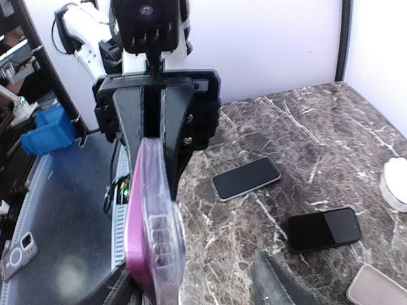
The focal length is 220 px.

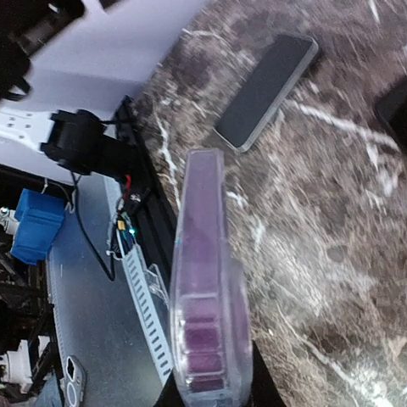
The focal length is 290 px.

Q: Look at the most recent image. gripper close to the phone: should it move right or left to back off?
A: left
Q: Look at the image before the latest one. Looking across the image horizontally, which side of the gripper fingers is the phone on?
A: right
